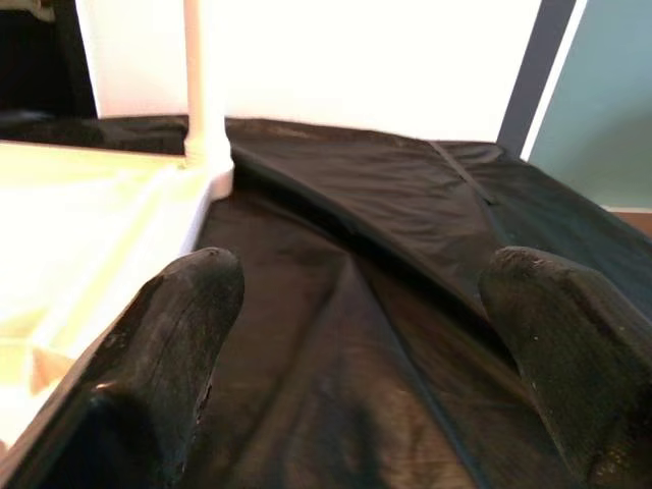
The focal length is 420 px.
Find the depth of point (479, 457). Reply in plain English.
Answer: From the lens, point (479, 457) is about 21.9 centimeters away.
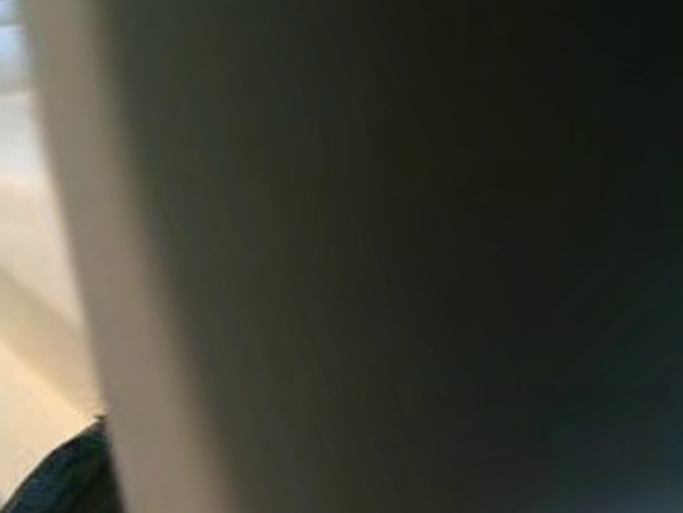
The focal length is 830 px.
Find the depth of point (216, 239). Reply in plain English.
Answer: From the lens, point (216, 239) is about 5.7 centimeters away.
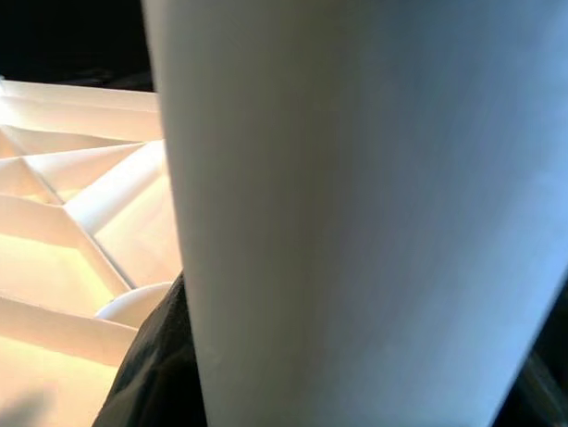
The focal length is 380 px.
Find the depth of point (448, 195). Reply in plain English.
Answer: From the lens, point (448, 195) is about 4.8 centimeters away.
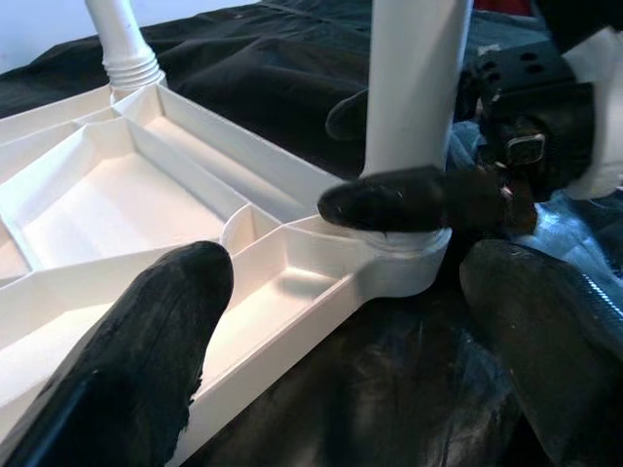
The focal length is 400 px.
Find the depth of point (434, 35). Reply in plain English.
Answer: From the lens, point (434, 35) is about 14.6 centimeters away.
